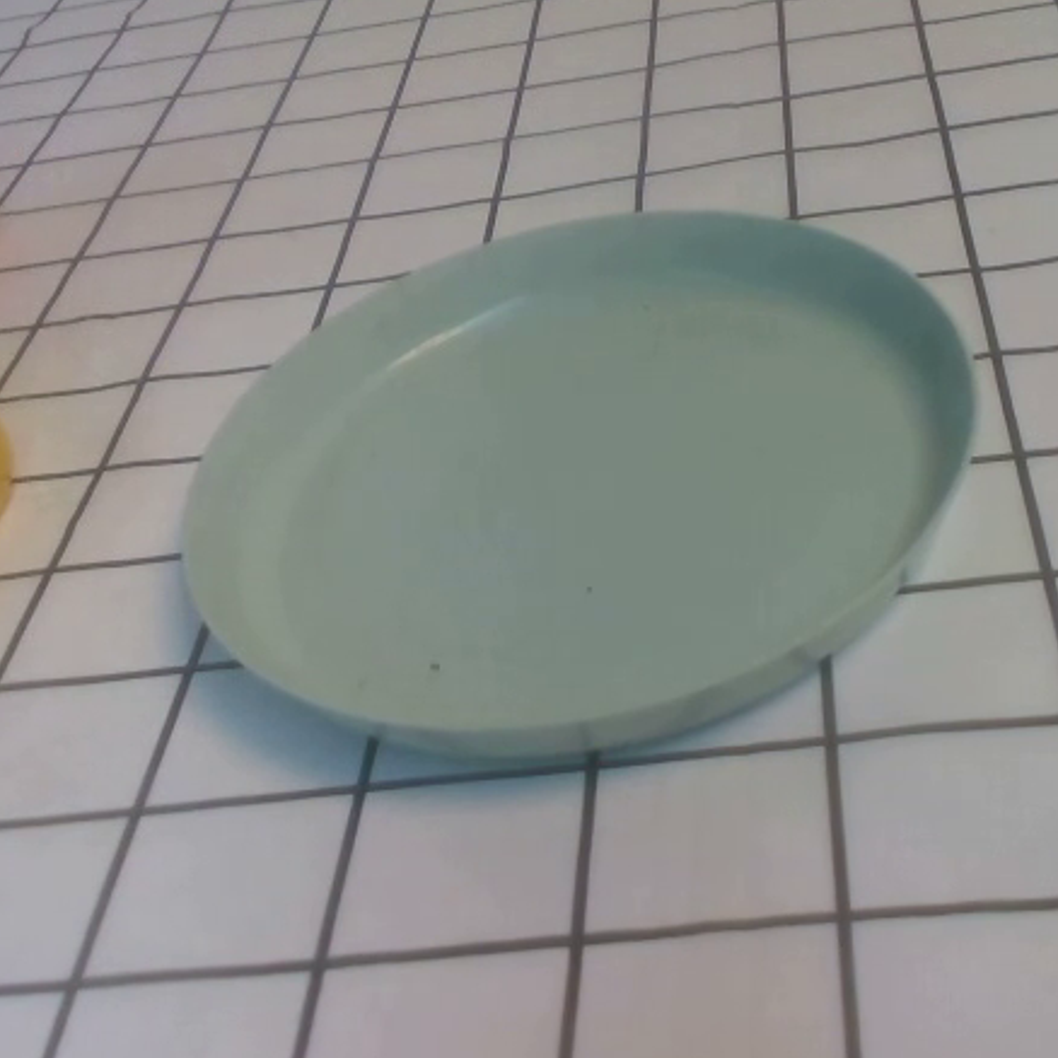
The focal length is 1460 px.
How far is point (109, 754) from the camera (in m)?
0.342
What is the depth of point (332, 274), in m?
0.504
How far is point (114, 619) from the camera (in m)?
0.380
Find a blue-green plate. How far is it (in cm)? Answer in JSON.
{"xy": [600, 474], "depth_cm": 38.4}
